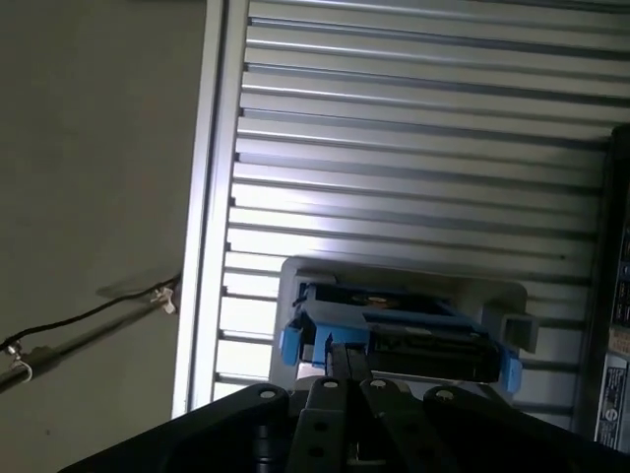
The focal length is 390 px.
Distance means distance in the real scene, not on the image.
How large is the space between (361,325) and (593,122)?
296 millimetres

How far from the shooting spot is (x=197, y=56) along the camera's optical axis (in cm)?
111.3

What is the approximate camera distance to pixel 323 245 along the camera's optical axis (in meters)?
0.34

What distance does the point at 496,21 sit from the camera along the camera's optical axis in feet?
1.09

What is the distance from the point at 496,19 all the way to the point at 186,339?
1.276ft

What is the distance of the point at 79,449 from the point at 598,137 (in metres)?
1.46

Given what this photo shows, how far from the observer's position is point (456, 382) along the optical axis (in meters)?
0.20

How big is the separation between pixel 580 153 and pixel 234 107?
303 mm

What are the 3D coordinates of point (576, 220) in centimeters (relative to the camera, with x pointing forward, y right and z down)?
(33.7, 22.9, -1.9)

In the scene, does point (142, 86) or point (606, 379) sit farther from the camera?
point (142, 86)

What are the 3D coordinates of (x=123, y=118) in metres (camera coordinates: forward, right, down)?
(1.127, -0.556, -0.359)

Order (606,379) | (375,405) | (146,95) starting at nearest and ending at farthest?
(375,405) < (606,379) < (146,95)

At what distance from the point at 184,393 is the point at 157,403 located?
943mm

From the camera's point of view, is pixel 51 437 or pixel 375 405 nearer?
pixel 375 405

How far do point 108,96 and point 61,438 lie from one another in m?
1.03

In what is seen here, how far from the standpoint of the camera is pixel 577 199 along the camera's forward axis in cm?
33.6

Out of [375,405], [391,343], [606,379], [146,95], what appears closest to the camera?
[375,405]

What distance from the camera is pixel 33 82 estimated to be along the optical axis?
1.14 metres

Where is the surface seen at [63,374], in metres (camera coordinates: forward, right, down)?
(1.152, -0.749, 0.397)

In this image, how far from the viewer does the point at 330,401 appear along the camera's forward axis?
0.320ft

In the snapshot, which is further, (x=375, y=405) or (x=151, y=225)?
(x=151, y=225)

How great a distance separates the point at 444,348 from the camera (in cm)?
19.3

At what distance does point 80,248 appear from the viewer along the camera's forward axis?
3.726 feet
